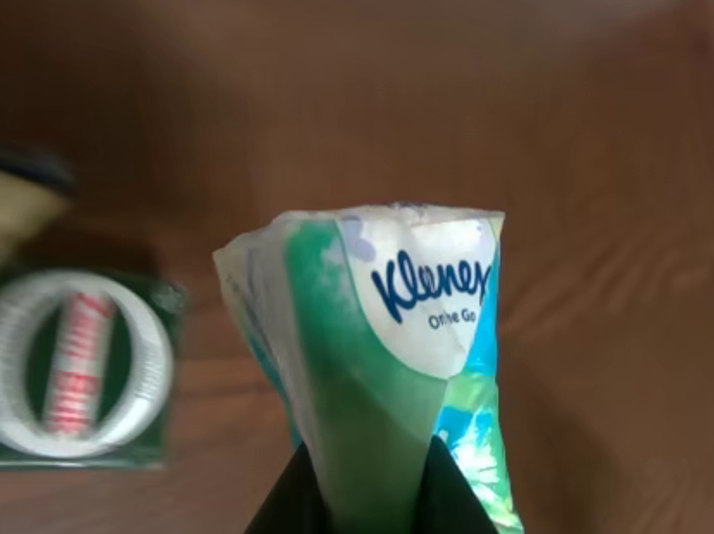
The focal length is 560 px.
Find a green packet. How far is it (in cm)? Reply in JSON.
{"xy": [62, 348], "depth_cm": 16.4}
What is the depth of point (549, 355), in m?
0.365
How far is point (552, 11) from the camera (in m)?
0.445
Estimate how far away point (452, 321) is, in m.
0.086
